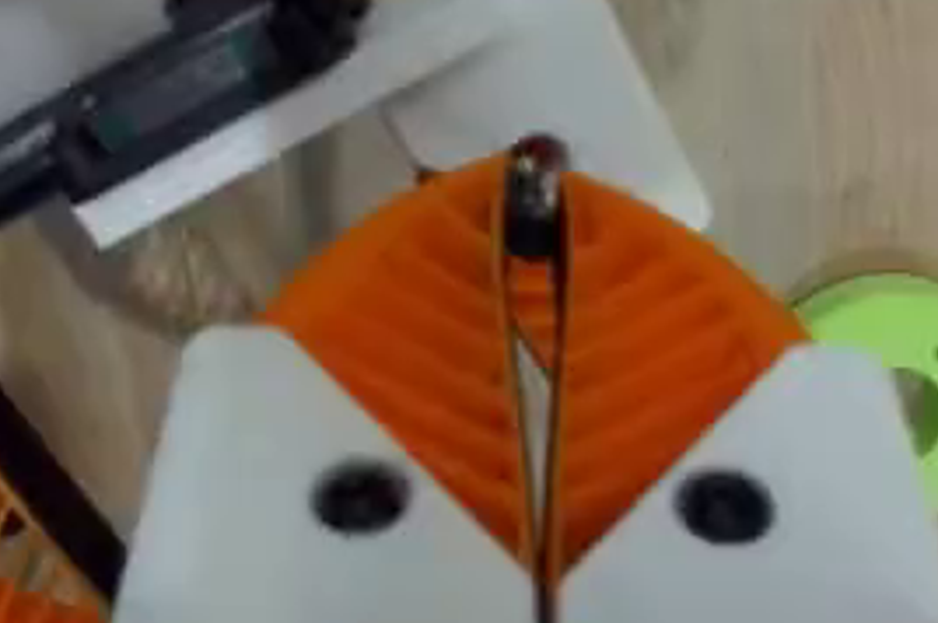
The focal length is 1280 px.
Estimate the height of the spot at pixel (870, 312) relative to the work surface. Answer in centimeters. Approx. 2.0 cm.
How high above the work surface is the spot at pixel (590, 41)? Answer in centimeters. Approx. 17.8 cm.
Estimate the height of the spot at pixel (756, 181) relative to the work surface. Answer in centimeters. Approx. 0.0 cm.
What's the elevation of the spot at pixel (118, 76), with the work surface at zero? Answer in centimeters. Approx. 19.3 cm.
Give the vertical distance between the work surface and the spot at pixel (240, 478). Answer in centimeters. Approx. 28.1 cm.
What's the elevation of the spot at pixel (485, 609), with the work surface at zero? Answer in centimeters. Approx. 29.5 cm.
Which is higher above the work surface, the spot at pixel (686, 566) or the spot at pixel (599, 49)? The spot at pixel (686, 566).
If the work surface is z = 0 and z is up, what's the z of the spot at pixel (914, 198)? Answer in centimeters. Approx. 0.0 cm.
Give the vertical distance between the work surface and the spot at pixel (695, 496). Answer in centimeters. Approx. 28.4 cm.
